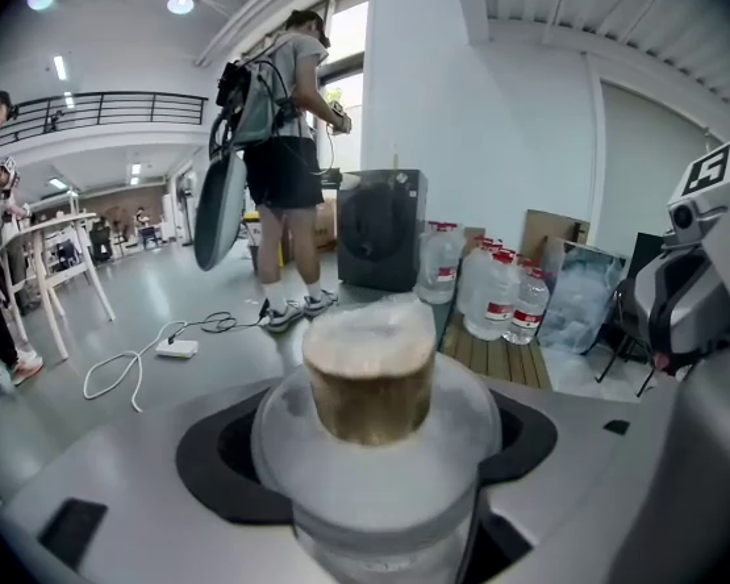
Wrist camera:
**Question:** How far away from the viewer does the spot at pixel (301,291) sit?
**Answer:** 1.47m.

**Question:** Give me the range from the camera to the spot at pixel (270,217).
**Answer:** 0.84m.

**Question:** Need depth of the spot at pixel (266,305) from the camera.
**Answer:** 1.02m.

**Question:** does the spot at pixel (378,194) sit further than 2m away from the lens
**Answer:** Nope.

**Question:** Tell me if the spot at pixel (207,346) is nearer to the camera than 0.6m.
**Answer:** Nope.

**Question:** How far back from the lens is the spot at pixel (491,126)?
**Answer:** 1.22m.

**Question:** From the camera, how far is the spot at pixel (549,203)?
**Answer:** 1.22m.

